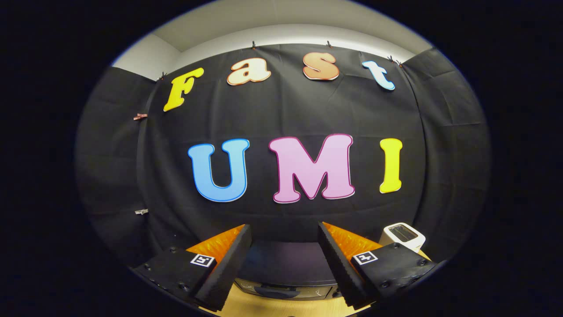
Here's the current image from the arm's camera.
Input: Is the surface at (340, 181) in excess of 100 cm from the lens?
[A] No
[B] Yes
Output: A
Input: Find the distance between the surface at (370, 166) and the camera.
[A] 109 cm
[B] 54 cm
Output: B
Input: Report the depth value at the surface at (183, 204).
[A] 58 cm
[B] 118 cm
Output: A
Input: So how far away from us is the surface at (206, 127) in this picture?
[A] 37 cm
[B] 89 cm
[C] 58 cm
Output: C
